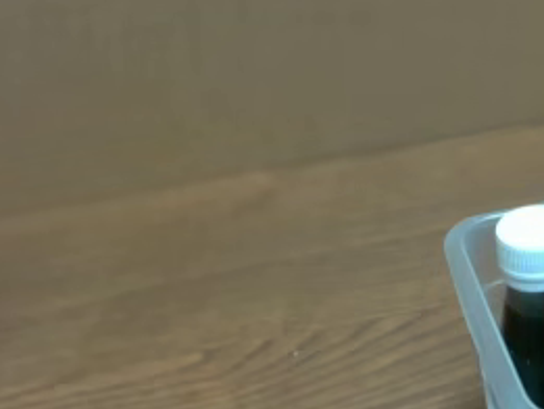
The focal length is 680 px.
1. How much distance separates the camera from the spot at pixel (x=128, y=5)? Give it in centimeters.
About 58 cm.
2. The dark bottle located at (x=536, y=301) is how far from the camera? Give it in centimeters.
Around 23 cm.
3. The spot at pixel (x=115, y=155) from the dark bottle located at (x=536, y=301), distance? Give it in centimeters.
Roughly 47 cm in a straight line.
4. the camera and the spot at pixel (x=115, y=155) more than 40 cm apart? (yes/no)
yes
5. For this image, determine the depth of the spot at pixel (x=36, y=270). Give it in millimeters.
Its depth is about 561 mm.
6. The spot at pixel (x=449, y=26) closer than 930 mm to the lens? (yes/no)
yes
